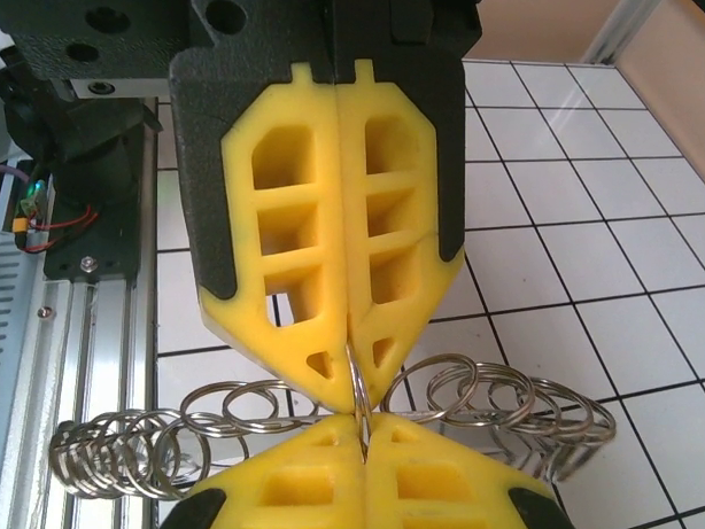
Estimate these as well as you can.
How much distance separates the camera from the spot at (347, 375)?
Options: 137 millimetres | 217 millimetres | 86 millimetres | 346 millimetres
86 millimetres
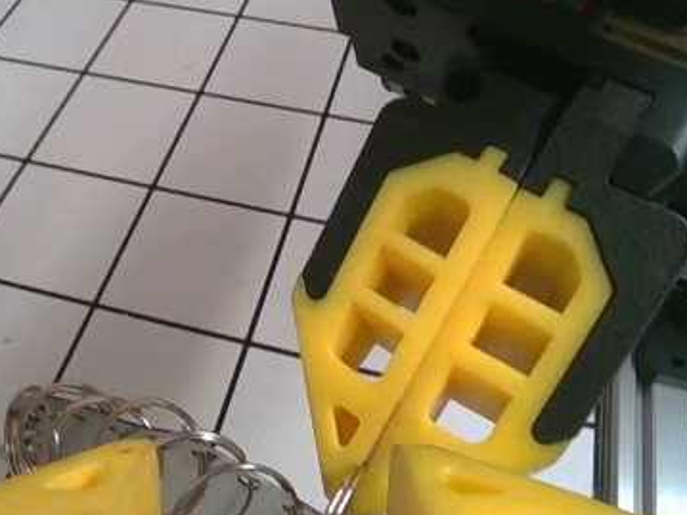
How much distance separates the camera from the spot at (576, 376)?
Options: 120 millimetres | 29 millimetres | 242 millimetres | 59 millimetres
120 millimetres
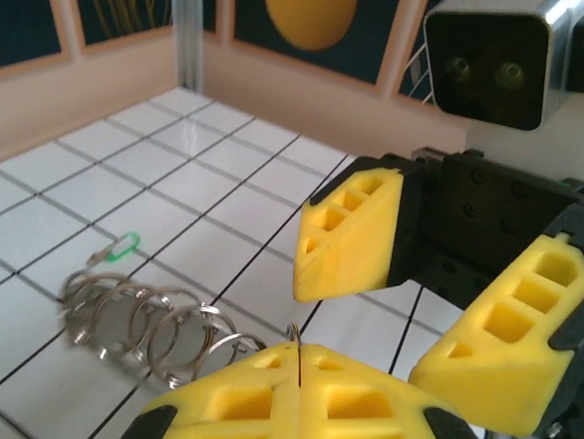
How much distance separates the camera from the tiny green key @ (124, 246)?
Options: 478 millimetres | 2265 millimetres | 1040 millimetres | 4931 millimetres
478 millimetres
